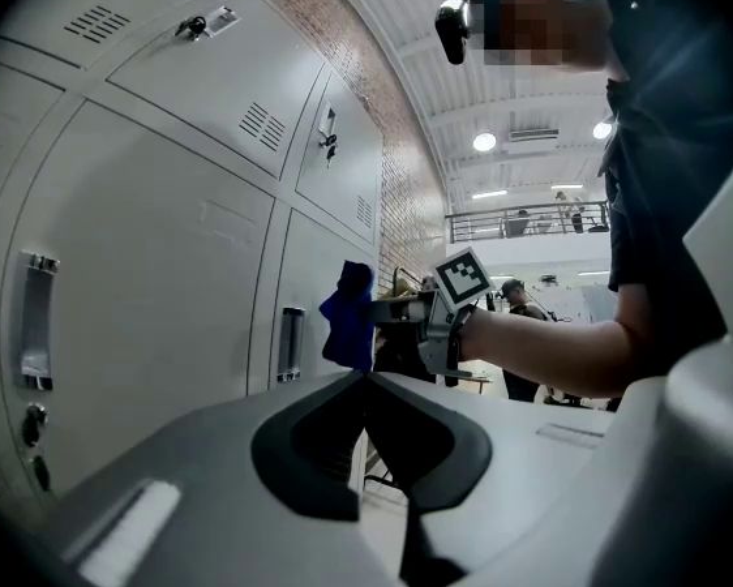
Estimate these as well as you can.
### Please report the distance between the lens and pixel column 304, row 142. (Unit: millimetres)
278

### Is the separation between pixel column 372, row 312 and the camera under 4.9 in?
no

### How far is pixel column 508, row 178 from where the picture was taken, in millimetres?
4230

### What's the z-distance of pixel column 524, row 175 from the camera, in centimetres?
396.7

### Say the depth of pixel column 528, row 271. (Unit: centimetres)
388.8

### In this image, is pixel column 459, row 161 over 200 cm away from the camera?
yes

